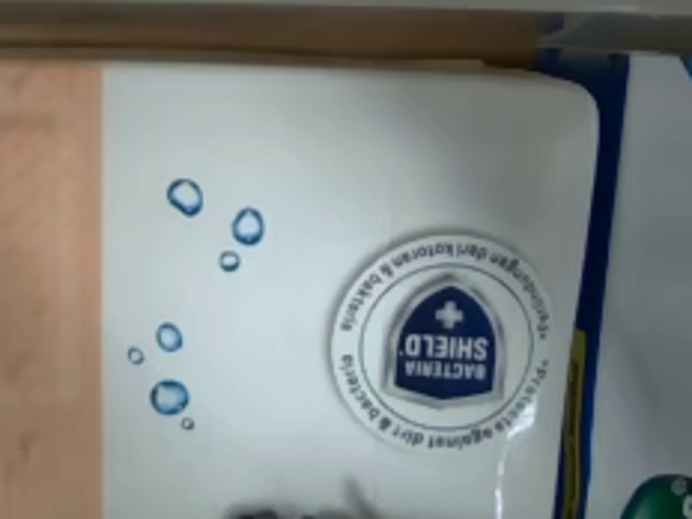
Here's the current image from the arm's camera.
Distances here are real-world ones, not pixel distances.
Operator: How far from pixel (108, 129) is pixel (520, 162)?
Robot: 0.038 metres
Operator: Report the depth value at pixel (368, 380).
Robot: 0.092 metres
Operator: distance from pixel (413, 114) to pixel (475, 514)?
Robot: 0.040 metres
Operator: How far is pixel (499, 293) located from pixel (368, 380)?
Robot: 0.015 metres
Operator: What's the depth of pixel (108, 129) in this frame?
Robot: 0.085 metres
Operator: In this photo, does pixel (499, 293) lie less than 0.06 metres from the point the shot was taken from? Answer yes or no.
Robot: no
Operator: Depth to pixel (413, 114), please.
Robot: 0.088 metres
